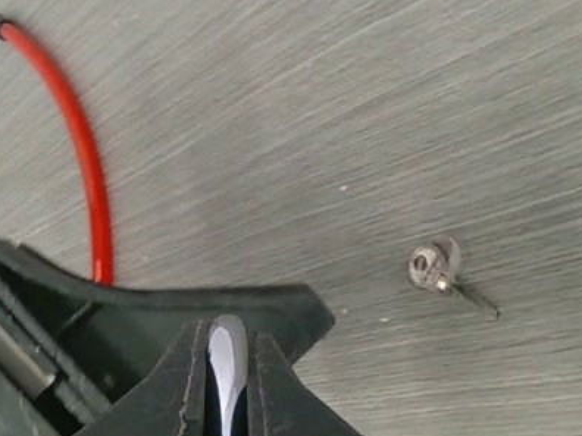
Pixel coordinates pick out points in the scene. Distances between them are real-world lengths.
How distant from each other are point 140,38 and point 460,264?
0.26 m

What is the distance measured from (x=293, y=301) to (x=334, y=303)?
8.6cm

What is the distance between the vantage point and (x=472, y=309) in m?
0.26

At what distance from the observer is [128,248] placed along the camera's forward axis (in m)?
0.41

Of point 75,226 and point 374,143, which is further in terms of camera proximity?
point 75,226

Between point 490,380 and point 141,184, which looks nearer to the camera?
point 490,380

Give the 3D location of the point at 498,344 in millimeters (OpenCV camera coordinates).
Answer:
(82, 50, 255)

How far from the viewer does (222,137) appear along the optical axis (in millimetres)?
358

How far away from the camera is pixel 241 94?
1.149 ft

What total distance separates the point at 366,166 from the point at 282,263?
6.7 cm

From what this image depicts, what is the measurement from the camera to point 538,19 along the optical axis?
0.25 meters

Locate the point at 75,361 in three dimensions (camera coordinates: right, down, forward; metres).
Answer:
(-0.069, 0.046, 0.196)

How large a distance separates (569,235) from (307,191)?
0.404ft

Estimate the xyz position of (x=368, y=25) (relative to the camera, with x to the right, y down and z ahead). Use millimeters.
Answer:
(34, -87, 300)

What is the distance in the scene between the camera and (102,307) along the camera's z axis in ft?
0.67

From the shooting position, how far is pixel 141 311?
0.21m

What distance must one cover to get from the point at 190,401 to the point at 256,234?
244mm

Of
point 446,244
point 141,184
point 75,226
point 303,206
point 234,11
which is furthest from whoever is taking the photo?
point 75,226

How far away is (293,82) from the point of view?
0.33m

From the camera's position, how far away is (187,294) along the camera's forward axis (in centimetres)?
21.6

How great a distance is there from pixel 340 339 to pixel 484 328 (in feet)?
0.23

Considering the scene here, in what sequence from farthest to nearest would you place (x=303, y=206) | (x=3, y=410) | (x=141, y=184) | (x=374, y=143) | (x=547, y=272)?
1. (x=141, y=184)
2. (x=303, y=206)
3. (x=374, y=143)
4. (x=547, y=272)
5. (x=3, y=410)

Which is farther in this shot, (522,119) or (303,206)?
(303,206)
